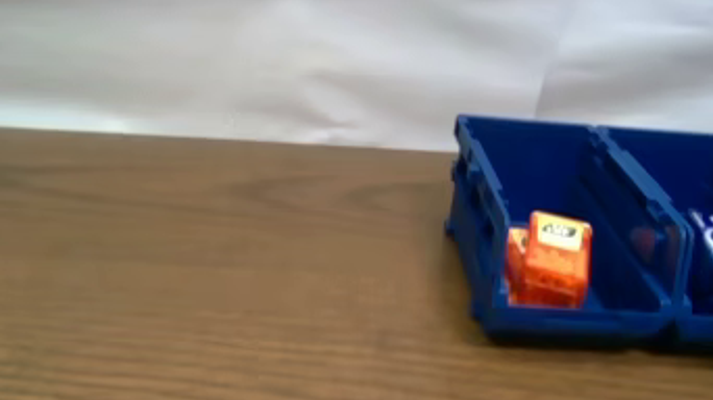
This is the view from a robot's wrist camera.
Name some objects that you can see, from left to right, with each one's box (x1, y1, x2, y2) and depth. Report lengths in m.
- blue plastic bin: [446, 117, 688, 344], 0.494 m
- orange box: [517, 213, 592, 308], 0.395 m

